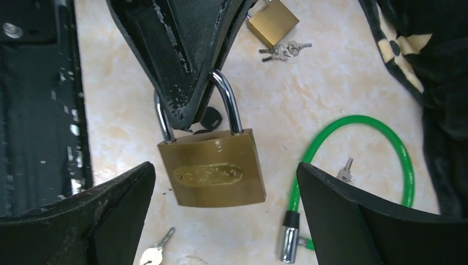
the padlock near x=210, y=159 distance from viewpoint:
0.149m
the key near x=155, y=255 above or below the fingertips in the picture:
below
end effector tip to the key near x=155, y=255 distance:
0.169m
